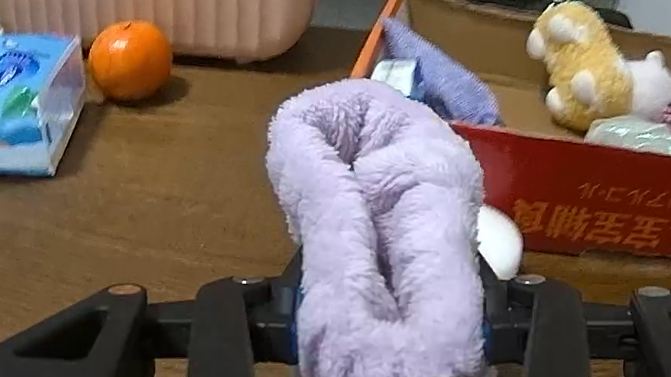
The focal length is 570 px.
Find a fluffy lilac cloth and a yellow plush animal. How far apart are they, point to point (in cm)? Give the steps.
Fluffy lilac cloth: pixel (387, 238), depth ≈ 12.1 cm
Yellow plush animal: pixel (586, 69), depth ≈ 39.1 cm
Difference in the image plane ≈ 15.1 cm
Depth difference = 39.1 - 12.1 = 27.0 cm
Distance = sqrt(difference in the image plane^2 + depth difference^2) = sqrt(15.1^2 + 27.0^2) = 30.9 cm
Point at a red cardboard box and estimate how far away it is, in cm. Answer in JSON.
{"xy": [647, 207], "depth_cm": 26.5}
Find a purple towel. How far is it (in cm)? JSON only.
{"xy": [441, 77], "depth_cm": 32.4}
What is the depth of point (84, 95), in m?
0.373
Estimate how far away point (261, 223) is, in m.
0.288
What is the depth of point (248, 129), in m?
0.373
